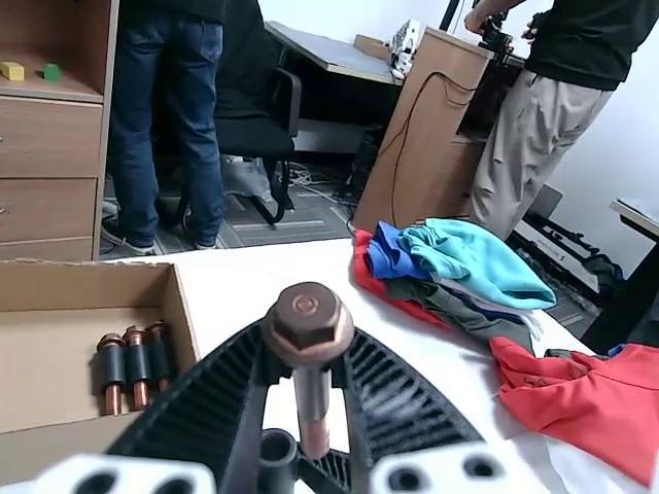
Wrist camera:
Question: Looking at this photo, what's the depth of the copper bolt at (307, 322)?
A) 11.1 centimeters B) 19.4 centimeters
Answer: A

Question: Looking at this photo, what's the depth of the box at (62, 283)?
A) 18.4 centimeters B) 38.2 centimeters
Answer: B

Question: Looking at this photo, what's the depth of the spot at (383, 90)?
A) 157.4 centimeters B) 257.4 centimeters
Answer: B

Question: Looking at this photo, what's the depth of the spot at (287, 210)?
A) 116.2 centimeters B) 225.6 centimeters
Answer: B

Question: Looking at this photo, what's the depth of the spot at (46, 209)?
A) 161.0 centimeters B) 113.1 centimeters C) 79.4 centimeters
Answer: B

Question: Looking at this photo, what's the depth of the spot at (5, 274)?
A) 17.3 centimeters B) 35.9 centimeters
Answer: B

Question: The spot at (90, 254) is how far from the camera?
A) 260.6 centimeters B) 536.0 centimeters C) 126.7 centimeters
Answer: C

